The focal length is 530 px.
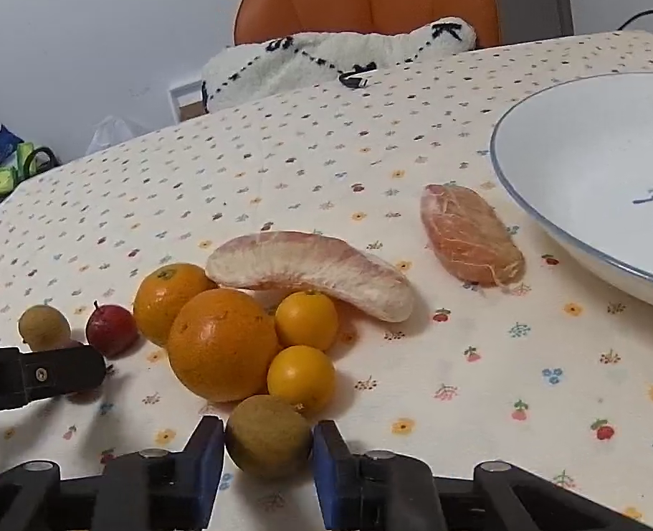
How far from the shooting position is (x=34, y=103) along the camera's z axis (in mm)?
1638

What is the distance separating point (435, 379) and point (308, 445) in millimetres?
60

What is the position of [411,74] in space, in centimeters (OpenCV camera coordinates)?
(7.9, -17.3, 46.1)

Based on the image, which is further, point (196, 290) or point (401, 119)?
point (401, 119)

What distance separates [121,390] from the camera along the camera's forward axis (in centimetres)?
21.3

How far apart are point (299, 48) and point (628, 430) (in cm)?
78.7

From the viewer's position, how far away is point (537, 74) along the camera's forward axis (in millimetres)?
393

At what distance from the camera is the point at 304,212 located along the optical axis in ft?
0.96

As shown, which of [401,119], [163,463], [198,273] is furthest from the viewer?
[401,119]

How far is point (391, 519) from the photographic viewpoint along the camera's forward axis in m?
0.07

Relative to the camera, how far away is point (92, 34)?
5.009ft

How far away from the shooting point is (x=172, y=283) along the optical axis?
0.21 metres

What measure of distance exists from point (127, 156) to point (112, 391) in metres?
0.33

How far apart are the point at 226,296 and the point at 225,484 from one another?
6.6 cm

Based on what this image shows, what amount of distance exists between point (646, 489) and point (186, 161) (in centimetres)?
38.8

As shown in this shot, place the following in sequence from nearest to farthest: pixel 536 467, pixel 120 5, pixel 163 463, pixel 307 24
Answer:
pixel 163 463, pixel 536 467, pixel 307 24, pixel 120 5

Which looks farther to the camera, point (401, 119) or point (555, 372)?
point (401, 119)

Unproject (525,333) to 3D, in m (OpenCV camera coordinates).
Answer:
(0.073, 0.024, 0.186)

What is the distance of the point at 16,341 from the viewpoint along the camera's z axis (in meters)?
0.27

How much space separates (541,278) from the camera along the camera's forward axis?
20.6cm

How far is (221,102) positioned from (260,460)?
0.81 metres

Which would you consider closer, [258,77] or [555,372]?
[555,372]

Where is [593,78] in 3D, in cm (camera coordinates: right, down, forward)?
(15.5, -10.8, 26.7)
